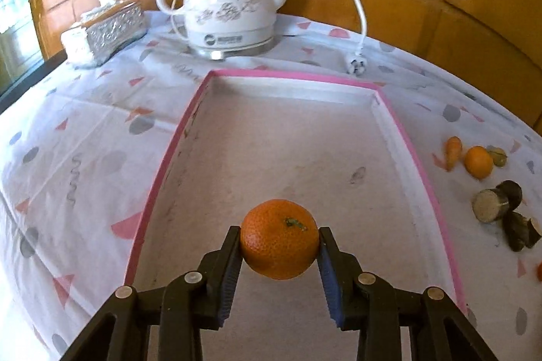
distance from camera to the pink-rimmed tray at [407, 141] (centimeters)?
around 18 centimeters
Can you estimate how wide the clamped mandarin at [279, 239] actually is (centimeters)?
around 4 centimeters
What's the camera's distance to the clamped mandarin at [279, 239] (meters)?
around 0.09 meters
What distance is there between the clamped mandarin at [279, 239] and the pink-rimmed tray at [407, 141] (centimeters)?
around 15 centimeters
